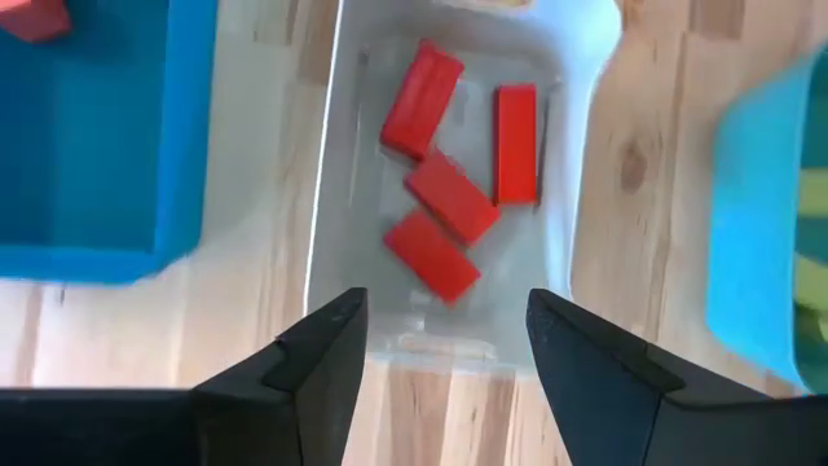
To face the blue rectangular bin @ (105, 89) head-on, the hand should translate 208 mm left and 53 mm up.
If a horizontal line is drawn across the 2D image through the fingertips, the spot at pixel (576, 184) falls above it.
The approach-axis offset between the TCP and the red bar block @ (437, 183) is 160 mm.
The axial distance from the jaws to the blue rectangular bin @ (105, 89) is 181 mm.
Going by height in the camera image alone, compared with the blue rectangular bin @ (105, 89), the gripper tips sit lower.
